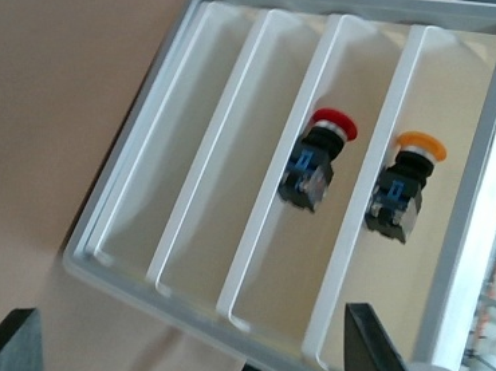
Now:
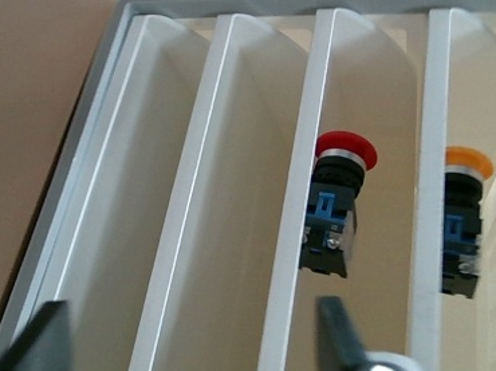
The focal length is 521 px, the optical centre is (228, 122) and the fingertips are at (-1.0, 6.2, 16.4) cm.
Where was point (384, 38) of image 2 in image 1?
[384, 39]
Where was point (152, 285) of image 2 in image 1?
[180, 197]
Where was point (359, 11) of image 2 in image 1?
[365, 18]
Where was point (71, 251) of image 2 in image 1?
[138, 160]
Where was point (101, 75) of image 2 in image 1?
[172, 43]
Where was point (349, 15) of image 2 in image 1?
[355, 20]
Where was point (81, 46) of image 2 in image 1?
[160, 18]
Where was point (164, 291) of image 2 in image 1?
[188, 200]
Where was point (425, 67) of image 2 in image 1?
[395, 71]
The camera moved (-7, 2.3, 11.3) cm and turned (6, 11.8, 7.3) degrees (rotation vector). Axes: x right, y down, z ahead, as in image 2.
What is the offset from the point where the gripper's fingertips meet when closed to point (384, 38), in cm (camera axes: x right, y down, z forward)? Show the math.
Match in image 1: (384, 39)
Lens distortion: small
Without the rotation = (384, 39) rotated by (-6, -11.8, -7.3) degrees = (264, 85)
Parallax in x = 264 − 384 = -120 px
Pixels from centre = 264 − 228 = 36 px
Depth = (focal length × move right − pixels from centre × move ahead) / parallax = (521 × (-7) − 36 × 11.3) / (-120) = (-3647 − 406.8) / (-120) = -4053.8 / (-120) = 33.8 cm
Right of the camera = (x − centre x) × depth / focal length = (384 − 228) × 33.8 / 521 = 10.1 cm
Down from the camera = (y − centre y) × depth / focal length = (38 − 122) × 33.8 / 521 = -5.4 cm
From the fingertips = (right, down, depth) − fingertips = (10.1, -5.4, 33.8) − (-1.0, 6.2, 16.4) = (11.1, -11.6, 17.4) cm
Is that point where the fingertips would close? no
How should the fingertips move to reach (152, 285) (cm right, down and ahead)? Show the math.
Match in image 1: (180, 197)
Lens distortion: small
Without the rotation = (180, 197) rotated by (-6, -11.8, -7.3) degrees = (80, 271)
Parallax in x = 80 − 152 = -72 px
Pixels from centre = 80 − 228 = -148 px
Depth = (focal length × move right − pixels from centre × move ahead) / parallax = (521 × (-7) − (-148) × 11.3) / (-72) = (-3647 − (-1672.4)) / (-72) = -1974.6 / (-72) = 27.4 cm
Right of the camera = (x − centre x) × depth / focal length = (152 − 228) × 27.4 / 521 = -4.0 cm
Down from the camera = (y − centre y) × depth / focal length = (285 − 122) × 27.4 / 521 = 8.6 cm
From the fingertips = (right, down, depth) − fingertips = (-4.0, 8.6, 27.4) − (-1.0, 6.2, 16.4) = (-3.0, 2.4, 11.0) cm
Is that point where the fingertips would close? no
